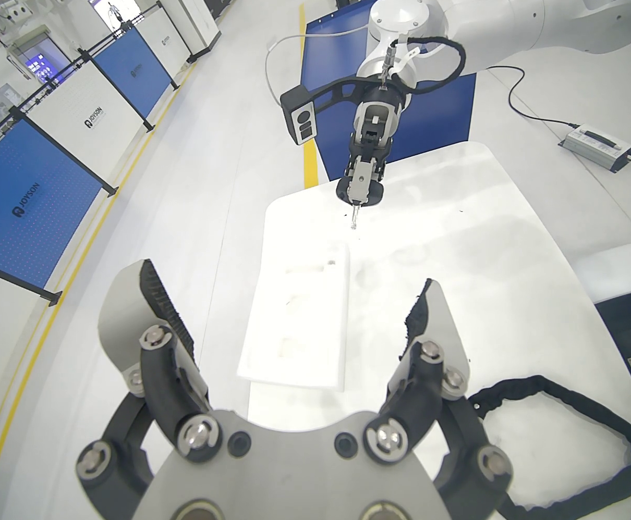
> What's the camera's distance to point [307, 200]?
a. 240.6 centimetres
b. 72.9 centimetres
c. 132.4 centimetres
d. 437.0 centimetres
b
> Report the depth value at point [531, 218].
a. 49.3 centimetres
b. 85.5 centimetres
a
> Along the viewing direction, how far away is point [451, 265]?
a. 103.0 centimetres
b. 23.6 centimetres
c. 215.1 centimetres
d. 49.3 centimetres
d
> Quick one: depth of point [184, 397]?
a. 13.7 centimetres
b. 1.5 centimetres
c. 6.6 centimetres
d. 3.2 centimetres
c
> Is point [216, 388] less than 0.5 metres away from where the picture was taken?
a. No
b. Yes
a
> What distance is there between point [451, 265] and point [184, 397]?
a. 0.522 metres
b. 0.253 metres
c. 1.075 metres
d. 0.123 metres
a
